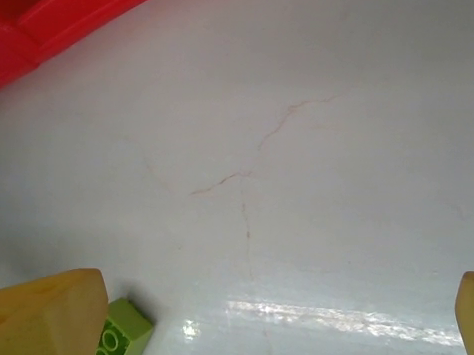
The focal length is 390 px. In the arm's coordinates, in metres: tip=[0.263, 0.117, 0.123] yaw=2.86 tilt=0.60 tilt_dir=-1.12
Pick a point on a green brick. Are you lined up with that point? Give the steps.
Green brick: pixel (128, 331)
Where the gripper would land if lowered vertically: (373, 210)
Gap right in the image ≈ -0.147 m
Gap up in the image ≈ -0.086 m
Image right, in the arm's axes = (cos(yaw), sin(yaw)) = (cos(2.86), sin(2.86)) = (-0.961, 0.278)
Image up, in the arm's axes = (-sin(yaw), cos(yaw)) = (-0.278, -0.961)
Move = gap right × image right + gap up × image up = -0.147 × (-0.961, 0.278) + (-0.086) × (-0.278, -0.961) = (0.165, 0.042) m
Goal = tip + move = (0.263, 0.117) + (0.165, 0.042) = (0.428, 0.159) m
Distance to move = √(0.165² + 0.042²) = 0.170 m
Lined up (within 0.02 m)? 0.170 ≥ 0.02, so no
